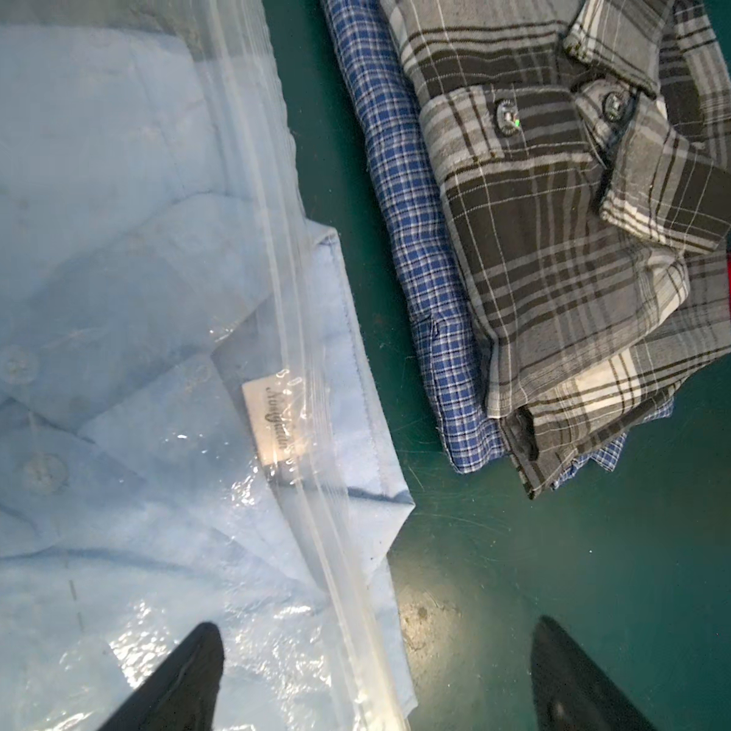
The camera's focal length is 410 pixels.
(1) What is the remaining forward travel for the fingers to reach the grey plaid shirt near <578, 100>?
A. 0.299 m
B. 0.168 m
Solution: B
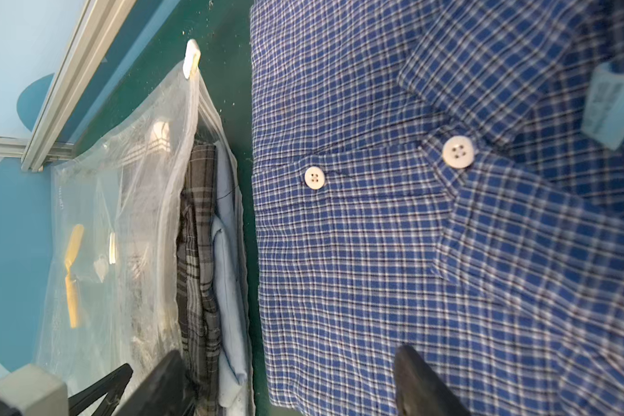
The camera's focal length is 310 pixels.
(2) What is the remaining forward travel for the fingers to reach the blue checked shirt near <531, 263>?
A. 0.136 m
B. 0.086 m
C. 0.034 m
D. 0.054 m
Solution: C
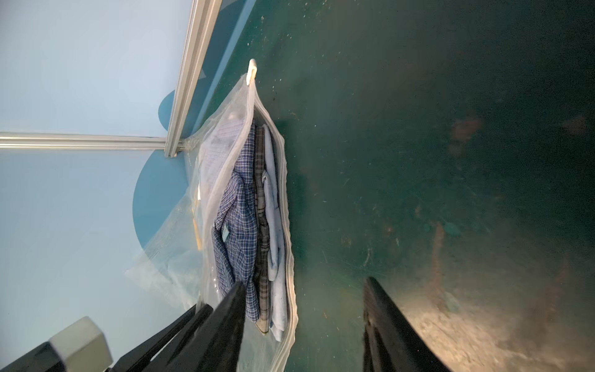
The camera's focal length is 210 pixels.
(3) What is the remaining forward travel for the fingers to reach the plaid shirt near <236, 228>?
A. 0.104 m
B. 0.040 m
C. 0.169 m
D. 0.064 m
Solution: C
